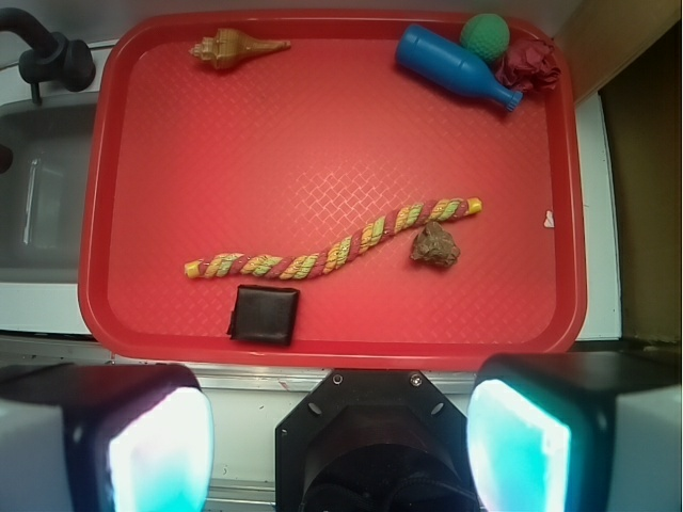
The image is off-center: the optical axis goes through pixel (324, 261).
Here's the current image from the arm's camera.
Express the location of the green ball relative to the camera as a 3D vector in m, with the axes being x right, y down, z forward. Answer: [0.133, -0.185, 0.276]
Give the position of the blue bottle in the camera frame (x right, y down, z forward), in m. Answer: [0.108, -0.159, 0.278]
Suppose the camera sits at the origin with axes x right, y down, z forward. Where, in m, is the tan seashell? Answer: [-0.083, -0.187, 0.301]
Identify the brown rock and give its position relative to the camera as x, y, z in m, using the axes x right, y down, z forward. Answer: [0.088, -0.012, 0.273]
